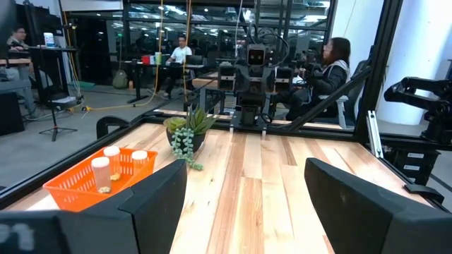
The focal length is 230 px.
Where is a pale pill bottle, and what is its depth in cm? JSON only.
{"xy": [101, 162], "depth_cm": 38.3}
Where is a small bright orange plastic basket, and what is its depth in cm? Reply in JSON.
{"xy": [78, 198], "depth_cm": 32.3}
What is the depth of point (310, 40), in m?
3.52
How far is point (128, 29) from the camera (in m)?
3.90
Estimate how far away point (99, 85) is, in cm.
430.5
